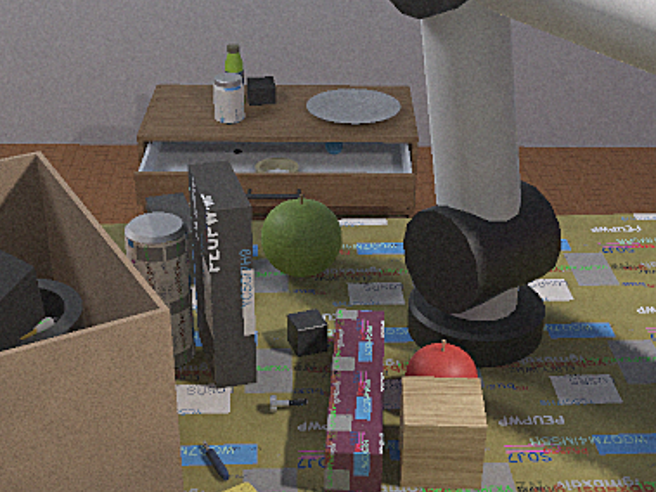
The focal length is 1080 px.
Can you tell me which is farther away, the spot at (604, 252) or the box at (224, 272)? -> The spot at (604, 252).
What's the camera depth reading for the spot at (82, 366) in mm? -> About 708 mm.
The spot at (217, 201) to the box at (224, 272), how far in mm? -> About 59 mm.
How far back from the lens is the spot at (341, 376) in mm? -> About 879 mm.
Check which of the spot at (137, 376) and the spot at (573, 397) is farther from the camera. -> The spot at (573, 397).
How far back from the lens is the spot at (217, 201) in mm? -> About 860 mm.
